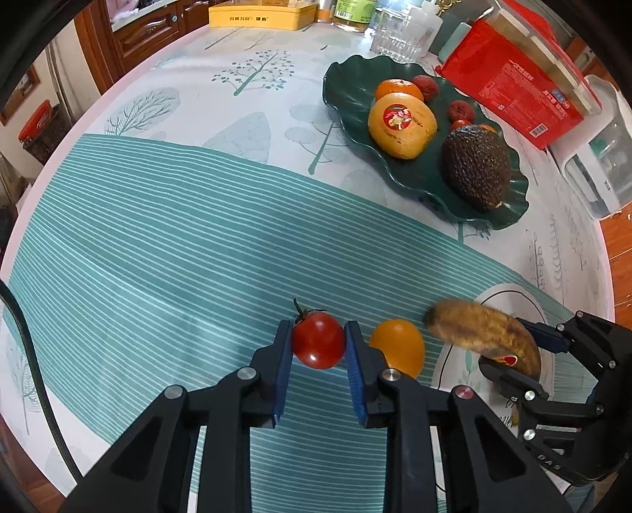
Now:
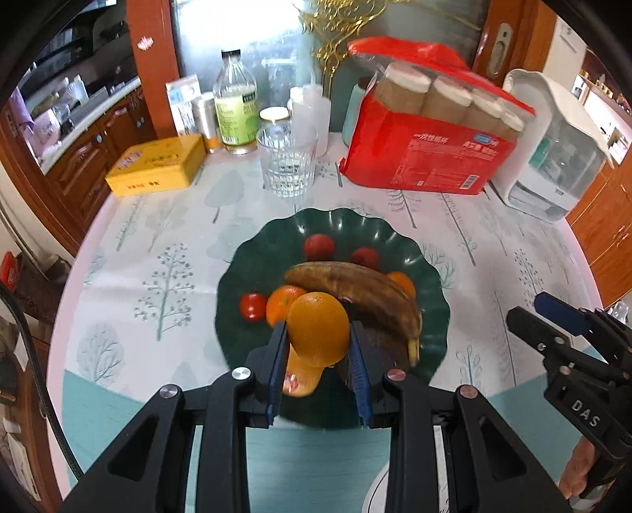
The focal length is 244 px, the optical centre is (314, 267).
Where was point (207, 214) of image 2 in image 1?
[314, 44]
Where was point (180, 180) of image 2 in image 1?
[290, 22]
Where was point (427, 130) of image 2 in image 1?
[520, 62]
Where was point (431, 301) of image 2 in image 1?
[512, 170]
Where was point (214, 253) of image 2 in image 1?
[319, 61]
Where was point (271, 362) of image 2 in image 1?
on the gripper
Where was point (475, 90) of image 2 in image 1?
[562, 61]
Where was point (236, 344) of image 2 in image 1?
[340, 101]
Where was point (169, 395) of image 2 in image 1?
on the gripper
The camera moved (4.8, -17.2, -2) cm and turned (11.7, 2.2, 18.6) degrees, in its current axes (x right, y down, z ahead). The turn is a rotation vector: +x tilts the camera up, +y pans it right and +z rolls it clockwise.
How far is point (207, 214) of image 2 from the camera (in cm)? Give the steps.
Match in image 1: (314, 44)
Lens distortion: too large to triangulate
Estimated depth ≈ 31.6 cm
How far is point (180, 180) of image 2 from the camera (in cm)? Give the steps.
Match in image 1: (290, 22)
Lens distortion: too large to triangulate
Estimated depth ≈ 32.8 cm
